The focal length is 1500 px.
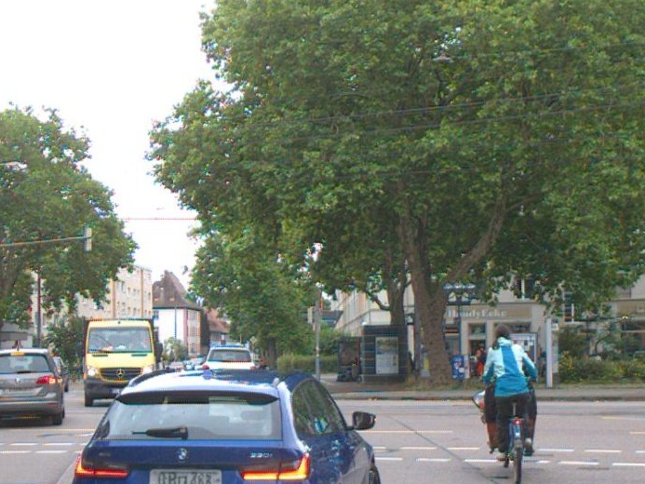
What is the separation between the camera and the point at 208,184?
5665 cm

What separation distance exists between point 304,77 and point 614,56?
10838 millimetres

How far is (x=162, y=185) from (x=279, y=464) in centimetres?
5131

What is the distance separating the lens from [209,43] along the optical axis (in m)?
57.9

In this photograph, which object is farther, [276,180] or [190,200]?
[190,200]

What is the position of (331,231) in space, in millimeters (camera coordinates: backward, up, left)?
(-74878, 480, -452)

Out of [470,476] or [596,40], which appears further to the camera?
[596,40]

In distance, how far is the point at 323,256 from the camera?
247ft

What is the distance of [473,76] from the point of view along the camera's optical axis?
61.6 meters

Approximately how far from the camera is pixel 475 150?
178 feet

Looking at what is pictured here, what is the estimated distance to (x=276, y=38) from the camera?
54717 mm

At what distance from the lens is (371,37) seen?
5307cm

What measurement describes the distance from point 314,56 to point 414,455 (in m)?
33.7

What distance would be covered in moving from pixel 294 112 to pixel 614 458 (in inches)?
1486

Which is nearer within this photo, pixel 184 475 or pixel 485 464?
pixel 184 475

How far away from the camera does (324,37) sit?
5310 cm

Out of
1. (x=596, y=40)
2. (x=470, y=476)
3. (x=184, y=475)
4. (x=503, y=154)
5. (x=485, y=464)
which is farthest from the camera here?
(x=503, y=154)

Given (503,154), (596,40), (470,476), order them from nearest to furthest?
(470,476) → (596,40) → (503,154)

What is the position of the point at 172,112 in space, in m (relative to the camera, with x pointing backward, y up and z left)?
(-58.53, 4.79, 5.83)

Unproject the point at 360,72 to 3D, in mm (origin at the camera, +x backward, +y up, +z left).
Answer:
(-52879, 5587, -1300)

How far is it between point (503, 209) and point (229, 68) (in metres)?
12.0

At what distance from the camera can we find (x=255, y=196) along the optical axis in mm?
61081

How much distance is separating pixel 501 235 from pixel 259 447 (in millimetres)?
57698
